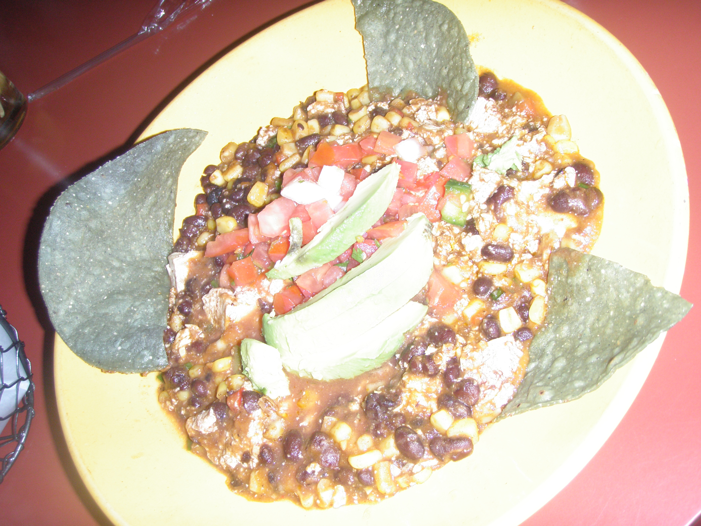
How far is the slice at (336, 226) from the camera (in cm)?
32.0
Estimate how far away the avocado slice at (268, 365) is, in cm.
29.9
